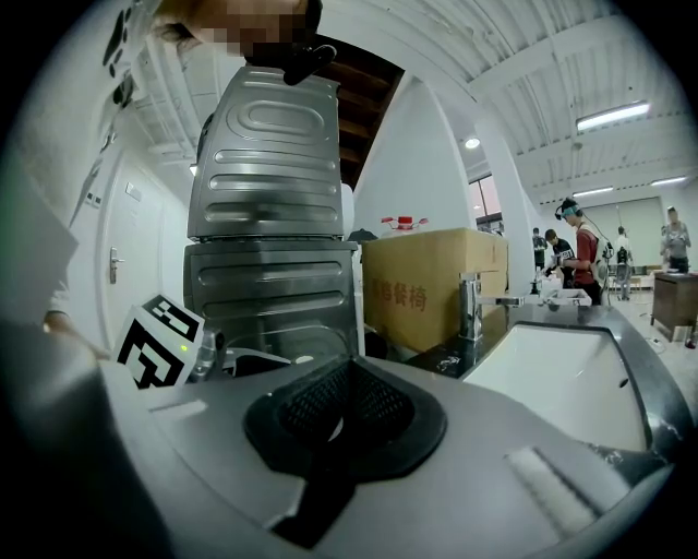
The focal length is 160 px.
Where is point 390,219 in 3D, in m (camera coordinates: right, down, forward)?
(0.188, -0.270, 0.751)

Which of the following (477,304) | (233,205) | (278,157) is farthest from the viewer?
(278,157)

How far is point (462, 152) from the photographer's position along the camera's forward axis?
3736 millimetres

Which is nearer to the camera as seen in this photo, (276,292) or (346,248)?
(276,292)

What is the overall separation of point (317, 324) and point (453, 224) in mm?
964

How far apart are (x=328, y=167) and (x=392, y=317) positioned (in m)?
0.62

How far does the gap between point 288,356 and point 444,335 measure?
19.06 inches

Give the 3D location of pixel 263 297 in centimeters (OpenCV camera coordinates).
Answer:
(-24.1, 5.7, 41.6)

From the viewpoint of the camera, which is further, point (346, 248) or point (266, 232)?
point (346, 248)

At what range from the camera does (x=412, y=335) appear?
57.9cm

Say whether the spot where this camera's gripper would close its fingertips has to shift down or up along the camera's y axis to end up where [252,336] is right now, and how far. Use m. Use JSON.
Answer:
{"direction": "down", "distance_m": 0.114}

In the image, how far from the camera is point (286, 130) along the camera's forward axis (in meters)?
0.43

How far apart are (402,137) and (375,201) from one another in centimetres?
64.4

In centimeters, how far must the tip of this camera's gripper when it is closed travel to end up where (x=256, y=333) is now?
40.8

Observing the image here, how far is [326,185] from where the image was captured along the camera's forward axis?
0.49m

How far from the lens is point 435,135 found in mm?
880

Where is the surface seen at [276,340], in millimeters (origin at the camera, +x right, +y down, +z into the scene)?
(-215, 182, 430)

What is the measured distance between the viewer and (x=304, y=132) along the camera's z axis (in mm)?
454

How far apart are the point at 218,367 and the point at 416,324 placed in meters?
0.58

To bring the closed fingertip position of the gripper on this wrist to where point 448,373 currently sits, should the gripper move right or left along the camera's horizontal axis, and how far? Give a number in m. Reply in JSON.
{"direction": "right", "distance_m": 0.182}

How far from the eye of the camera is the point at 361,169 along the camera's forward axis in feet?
5.28

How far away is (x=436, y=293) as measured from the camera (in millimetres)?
483

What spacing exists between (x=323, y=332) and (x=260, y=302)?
20.7cm

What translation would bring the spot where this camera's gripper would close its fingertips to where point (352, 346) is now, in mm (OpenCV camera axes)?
(11, 186, 429)

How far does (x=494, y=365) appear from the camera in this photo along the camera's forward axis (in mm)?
262

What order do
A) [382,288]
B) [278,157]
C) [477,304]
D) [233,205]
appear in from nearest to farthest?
[477,304] < [233,205] < [278,157] < [382,288]

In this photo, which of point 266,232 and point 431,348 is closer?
point 431,348
